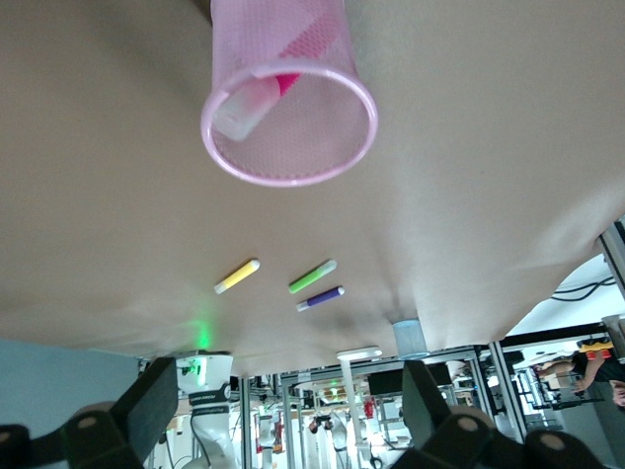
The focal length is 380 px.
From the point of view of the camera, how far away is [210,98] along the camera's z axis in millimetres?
169

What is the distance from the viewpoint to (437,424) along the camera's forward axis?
0.112m

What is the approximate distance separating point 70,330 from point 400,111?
2.649 feet

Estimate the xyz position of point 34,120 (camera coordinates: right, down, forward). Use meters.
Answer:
(-0.212, -0.086, 0.291)

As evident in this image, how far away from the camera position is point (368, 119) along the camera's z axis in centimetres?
19.1

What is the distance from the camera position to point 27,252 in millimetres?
473

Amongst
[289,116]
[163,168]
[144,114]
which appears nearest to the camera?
[289,116]

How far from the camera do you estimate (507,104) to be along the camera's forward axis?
0.331m

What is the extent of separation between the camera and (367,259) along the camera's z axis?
625 mm

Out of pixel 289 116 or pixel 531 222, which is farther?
pixel 531 222

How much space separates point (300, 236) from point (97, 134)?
10.89 inches

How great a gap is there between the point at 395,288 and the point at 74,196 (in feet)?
1.970

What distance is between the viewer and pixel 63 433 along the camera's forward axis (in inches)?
3.97

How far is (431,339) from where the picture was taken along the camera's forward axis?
1437mm

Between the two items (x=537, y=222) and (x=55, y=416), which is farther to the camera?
(x=55, y=416)

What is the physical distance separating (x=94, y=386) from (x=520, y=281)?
109.9 centimetres

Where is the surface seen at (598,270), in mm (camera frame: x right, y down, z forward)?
(641, 80, 844)

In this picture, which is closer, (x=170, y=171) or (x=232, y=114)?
(x=232, y=114)

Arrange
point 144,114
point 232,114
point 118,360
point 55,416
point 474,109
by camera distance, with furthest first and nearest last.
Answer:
1. point 118,360
2. point 55,416
3. point 474,109
4. point 144,114
5. point 232,114

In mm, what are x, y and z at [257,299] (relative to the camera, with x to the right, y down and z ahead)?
(-108, 128, 749)

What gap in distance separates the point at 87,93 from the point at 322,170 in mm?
184

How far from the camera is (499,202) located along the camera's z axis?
49.7 cm

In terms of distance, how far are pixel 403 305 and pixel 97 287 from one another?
651 millimetres
